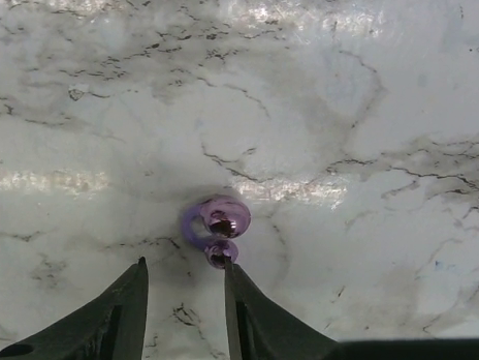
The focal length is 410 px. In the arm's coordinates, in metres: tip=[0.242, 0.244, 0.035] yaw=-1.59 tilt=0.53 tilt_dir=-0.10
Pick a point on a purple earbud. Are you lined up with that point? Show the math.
Purple earbud: at (225, 216)
Where the gripper would land: (184, 251)
Gap right in the picture ≈ 0.017 m
Gap up in the picture ≈ 0.018 m
Picture right, in the arm's axes = (cos(yaw), sin(yaw)) = (cos(-1.59), sin(-1.59)) = (-0.019, -1.000)
Picture up, in the arm's axes = (-sin(yaw), cos(yaw)) = (1.000, -0.019)
Move = gap right * picture right + gap up * picture up = 0.017 * (-0.019, -1.000) + 0.018 * (1.000, -0.019) = (0.018, -0.017) m
Target = tip + move = (0.242, 0.244) + (0.018, -0.017) = (0.260, 0.227) m
Length of the move = sqrt(0.018^2 + (-0.017)^2) = 0.025 m
Lined up (within 0.02 m)? 0.025 >= 0.02, so no
